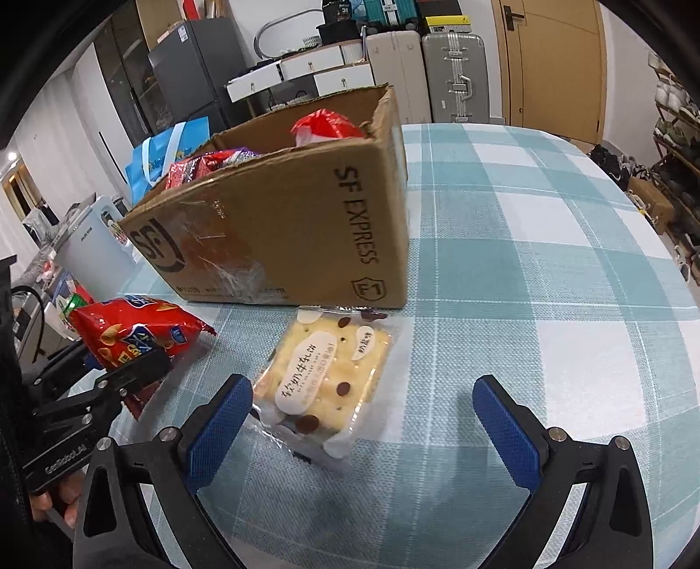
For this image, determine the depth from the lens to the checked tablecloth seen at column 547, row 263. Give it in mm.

169 millimetres

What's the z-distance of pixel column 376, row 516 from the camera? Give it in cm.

9.7 centimetres

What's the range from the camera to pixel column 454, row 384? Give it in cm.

13.2 centimetres

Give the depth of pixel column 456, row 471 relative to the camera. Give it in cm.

10.4 centimetres

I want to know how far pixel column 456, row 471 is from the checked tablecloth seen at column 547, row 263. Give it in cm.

16.0 centimetres

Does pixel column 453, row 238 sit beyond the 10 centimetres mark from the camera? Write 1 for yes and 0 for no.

1

